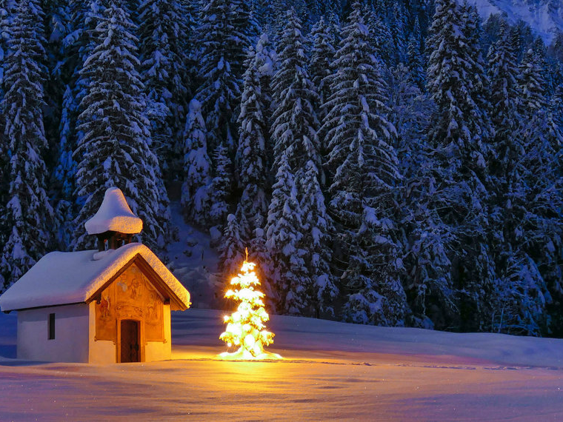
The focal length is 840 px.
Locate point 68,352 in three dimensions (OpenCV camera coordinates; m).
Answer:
(-6.58, 4.39, 26.29)

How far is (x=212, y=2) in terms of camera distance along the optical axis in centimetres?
5993

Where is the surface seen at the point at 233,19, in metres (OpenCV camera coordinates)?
(-3.51, -14.14, 62.25)

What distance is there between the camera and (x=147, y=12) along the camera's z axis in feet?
194

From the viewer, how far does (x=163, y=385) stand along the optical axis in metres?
17.4

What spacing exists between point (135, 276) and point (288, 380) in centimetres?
1046

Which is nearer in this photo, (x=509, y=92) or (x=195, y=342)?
(x=195, y=342)

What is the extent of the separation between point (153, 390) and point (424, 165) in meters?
32.4

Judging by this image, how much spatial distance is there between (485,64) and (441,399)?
46235 millimetres

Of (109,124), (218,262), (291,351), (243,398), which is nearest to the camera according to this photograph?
(243,398)

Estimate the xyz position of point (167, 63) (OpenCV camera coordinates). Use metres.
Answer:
(-7.75, -10.03, 57.42)

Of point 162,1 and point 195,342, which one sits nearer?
point 195,342

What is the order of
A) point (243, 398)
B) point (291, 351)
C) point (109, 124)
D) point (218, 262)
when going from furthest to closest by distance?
point (218, 262), point (109, 124), point (291, 351), point (243, 398)

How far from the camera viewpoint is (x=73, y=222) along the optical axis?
139ft

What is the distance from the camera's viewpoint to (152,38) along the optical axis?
5736cm

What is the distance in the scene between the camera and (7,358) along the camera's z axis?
2630cm

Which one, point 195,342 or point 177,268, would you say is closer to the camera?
point 195,342

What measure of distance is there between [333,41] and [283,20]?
13.0 m

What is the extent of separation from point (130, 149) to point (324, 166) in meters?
11.1

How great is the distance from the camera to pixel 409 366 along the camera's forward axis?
82.4 feet

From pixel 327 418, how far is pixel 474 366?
52.1ft

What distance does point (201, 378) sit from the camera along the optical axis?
62.3ft

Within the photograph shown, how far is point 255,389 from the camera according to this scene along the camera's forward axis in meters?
16.2
